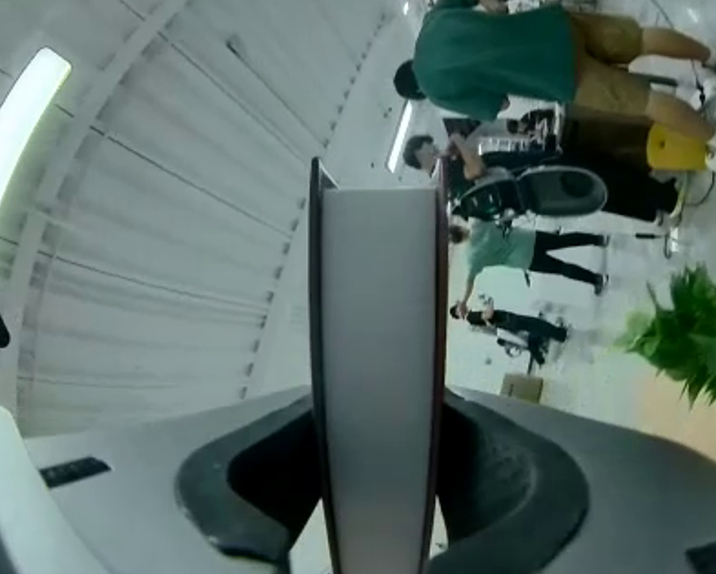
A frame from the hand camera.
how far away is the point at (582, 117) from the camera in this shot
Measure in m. Measured from the camera, the point at (582, 117) is 0.976 m away.
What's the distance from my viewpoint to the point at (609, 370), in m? Looking through the camera, the point at (609, 370) is about 1.755 m away.
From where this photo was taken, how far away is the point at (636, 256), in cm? From where the picture was taken, the point at (636, 256) is about 150.3 cm away.
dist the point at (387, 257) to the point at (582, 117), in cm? Going straight from the point at (387, 257) to the point at (582, 117) covers 166.1 cm.
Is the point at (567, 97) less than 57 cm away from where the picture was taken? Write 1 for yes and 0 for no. 0
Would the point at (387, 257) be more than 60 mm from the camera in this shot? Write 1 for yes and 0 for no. 1
